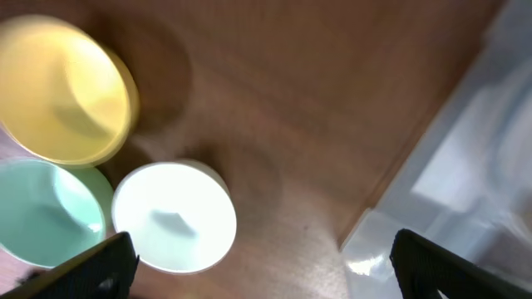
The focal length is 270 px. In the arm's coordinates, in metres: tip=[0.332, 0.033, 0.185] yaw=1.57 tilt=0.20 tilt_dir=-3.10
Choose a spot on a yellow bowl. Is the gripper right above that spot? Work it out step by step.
Yellow bowl: at (69, 98)
Spot straight below the gripper: (267, 136)
Offset right in the picture ≈ -0.202 m
Offset up in the picture ≈ 0.037 m
Picture right, in the arm's axes = (cos(yaw), sin(yaw)) = (cos(1.57), sin(1.57)) = (0.001, 1.000)
Picture up, in the arm's axes = (-sin(yaw), cos(yaw)) = (-1.000, 0.001)
Move = offset right × picture right + offset up × picture up = -0.202 × (0.001, 1.000) + 0.037 × (-1.000, 0.001) = (-0.037, -0.202) m
New position = tip + move = (0.332, 0.033) + (-0.037, -0.202) = (0.295, -0.169) m
Length of the move = √((-0.037)² + (-0.202)²) = 0.205 m
Lined up (within 0.02 m)? 0.205 ≥ 0.02, so no
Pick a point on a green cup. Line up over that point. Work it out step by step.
Green cup: at (56, 198)
Spot straight below the gripper: (267, 136)
Offset right in the picture ≈ -0.241 m
Offset up in the picture ≈ -0.077 m
Picture right, in the arm's axes = (cos(yaw), sin(yaw)) = (cos(1.57), sin(1.57)) = (0.001, 1.000)
Picture up, in the arm's axes = (-sin(yaw), cos(yaw)) = (-1.000, 0.001)
Move = offset right × picture right + offset up × picture up = -0.241 × (0.001, 1.000) + (-0.077) × (-1.000, 0.001) = (0.077, -0.241) m
New position = tip + move = (0.332, 0.033) + (0.077, -0.241) = (0.409, -0.208) m
Length of the move = √(0.077² + (-0.241)²) = 0.253 m
Lined up to begin with (within 0.02 m)? 0.253 ≥ 0.02, so no
